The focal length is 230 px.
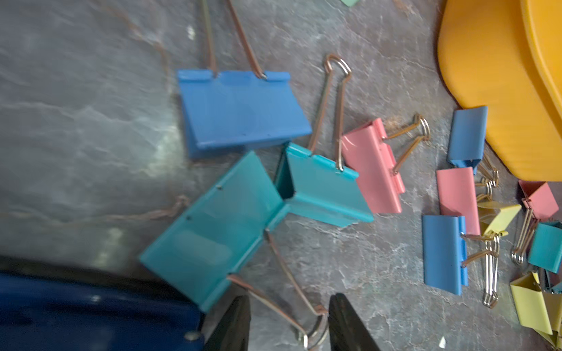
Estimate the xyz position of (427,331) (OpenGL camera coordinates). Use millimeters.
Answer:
(113, -113, -173)

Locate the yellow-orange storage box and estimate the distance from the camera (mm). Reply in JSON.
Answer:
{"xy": [496, 79], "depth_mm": 177}

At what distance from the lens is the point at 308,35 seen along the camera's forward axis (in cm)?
13.9

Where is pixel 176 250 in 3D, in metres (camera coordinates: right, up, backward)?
(-0.035, -0.023, -0.078)

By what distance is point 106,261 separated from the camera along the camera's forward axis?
0.09 m

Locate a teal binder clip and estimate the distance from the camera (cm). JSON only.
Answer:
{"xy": [212, 234], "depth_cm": 8.4}

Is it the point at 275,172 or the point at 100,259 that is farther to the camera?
the point at 275,172

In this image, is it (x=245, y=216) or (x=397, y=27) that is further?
(x=397, y=27)

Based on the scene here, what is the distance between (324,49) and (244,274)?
13.2 centimetres

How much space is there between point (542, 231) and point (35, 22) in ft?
1.48

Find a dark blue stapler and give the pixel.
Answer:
(71, 322)

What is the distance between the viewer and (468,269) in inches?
8.22

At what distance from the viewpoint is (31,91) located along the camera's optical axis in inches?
3.19

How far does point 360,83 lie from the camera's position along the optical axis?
158 millimetres

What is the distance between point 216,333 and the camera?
0.07 meters

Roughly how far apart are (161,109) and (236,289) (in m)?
0.08

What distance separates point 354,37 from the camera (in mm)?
158

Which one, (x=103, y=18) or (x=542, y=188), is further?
(x=542, y=188)

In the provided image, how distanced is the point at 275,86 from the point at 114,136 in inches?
2.70

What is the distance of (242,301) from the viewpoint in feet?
0.29
